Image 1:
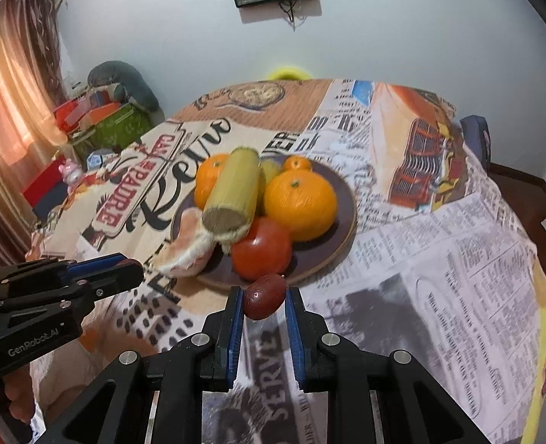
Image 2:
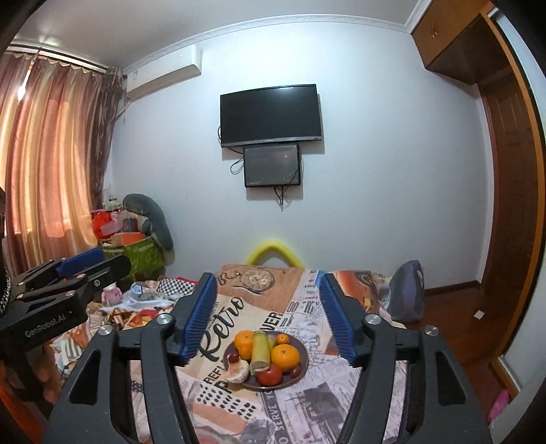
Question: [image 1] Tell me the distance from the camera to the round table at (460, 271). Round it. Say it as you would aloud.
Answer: Sixteen centimetres

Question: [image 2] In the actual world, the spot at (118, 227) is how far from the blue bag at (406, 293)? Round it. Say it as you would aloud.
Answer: Two hundred twenty-four centimetres

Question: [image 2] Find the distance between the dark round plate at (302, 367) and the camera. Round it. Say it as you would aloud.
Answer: Thirty-eight centimetres

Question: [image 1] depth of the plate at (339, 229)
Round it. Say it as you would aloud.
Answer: Twenty-one centimetres

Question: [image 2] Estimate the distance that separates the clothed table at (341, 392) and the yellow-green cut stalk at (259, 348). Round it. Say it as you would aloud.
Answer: Twenty centimetres

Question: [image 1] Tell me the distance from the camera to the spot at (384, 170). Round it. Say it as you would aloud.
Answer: Twenty-seven centimetres

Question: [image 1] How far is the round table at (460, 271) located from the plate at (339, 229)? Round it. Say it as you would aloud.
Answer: Thirteen centimetres

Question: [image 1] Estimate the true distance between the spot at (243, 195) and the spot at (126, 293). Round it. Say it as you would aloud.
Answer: Seventeen centimetres

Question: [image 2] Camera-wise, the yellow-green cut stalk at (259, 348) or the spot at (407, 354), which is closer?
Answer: The spot at (407, 354)

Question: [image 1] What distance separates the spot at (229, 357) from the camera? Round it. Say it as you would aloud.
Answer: Seven centimetres

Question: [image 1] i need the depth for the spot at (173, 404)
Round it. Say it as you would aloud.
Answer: Four centimetres

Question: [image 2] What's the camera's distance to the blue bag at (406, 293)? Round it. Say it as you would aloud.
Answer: One hundred twenty centimetres

